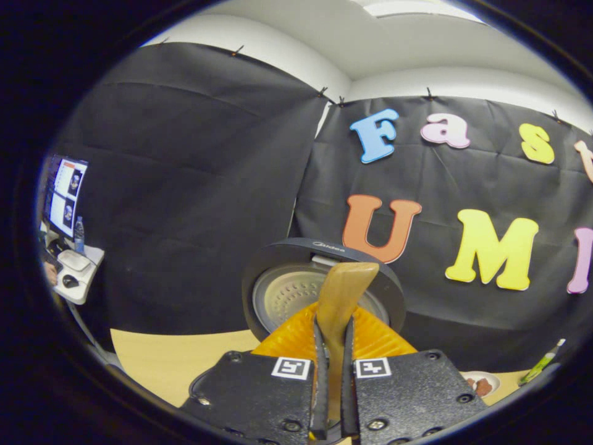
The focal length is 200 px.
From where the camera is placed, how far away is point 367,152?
0.853m

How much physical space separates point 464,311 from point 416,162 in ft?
2.285

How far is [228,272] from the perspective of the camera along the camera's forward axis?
83.3 cm

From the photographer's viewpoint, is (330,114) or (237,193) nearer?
(237,193)

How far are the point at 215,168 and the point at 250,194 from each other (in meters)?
0.210

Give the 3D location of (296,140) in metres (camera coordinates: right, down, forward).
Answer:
(-0.013, -0.480, 0.969)

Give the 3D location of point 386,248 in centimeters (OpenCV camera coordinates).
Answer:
(33.4, 11.3, 69.7)

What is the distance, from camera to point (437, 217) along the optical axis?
1.978ft

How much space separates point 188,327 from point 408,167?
1.298 metres

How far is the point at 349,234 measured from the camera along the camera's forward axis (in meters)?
0.802

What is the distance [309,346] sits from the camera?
0.278 ft

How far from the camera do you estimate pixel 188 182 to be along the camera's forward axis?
0.749m

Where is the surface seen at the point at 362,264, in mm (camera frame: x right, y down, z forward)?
(41, 30, 120)

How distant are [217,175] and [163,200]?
0.269 metres

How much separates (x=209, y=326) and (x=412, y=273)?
932 millimetres

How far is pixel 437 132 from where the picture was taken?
646mm

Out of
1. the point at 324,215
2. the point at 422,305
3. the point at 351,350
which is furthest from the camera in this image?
the point at 324,215

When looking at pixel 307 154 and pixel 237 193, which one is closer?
pixel 237 193

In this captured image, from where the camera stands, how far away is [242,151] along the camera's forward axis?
33.19 inches

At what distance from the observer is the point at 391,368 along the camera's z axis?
54 mm

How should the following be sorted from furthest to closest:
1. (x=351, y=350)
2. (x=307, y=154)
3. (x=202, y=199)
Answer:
(x=307, y=154), (x=202, y=199), (x=351, y=350)

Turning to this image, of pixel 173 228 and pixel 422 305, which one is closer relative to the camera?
pixel 422 305

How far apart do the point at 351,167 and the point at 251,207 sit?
1.645ft
